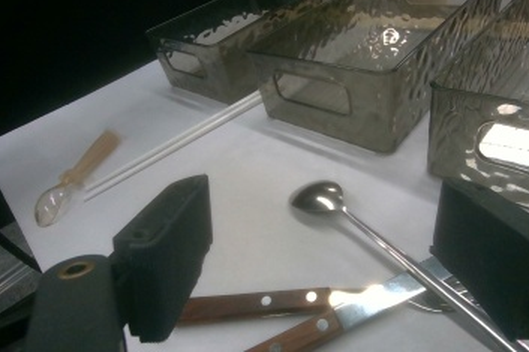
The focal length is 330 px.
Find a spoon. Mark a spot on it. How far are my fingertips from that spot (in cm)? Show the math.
Where the fingertips would meet: pixel (318, 191), depth ~ 11.2 cm
Spoon: pixel (51, 204), depth ~ 31.9 cm
Ahead = object depth - fingertip depth = 31.9 - 11.2 = 20.7 cm
Right of the fingertips ~ -24.7 cm
Down from the fingertips ~ 2.5 cm
Total distance = sqrt(ahead**2 + right**2 + down**2) = sqrt(20.7**2 + (-24.7)**2 + 2.5**2) = 32.3 cm
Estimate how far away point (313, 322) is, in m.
0.173
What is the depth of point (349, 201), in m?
0.247
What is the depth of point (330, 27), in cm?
39.1
